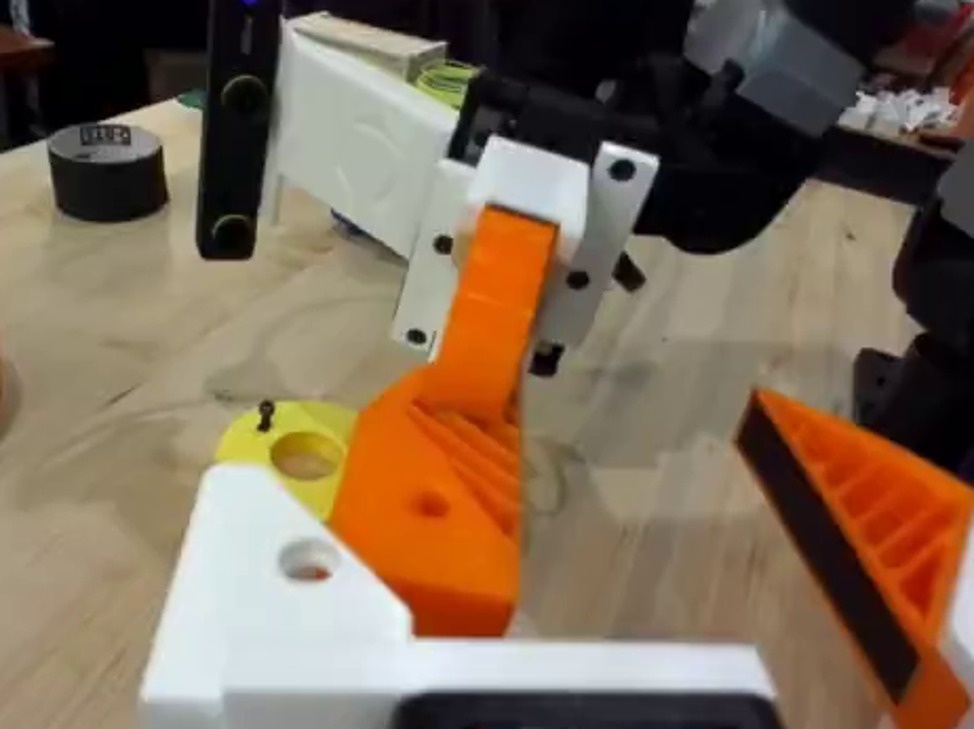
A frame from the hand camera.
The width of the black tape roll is 8.0cm.
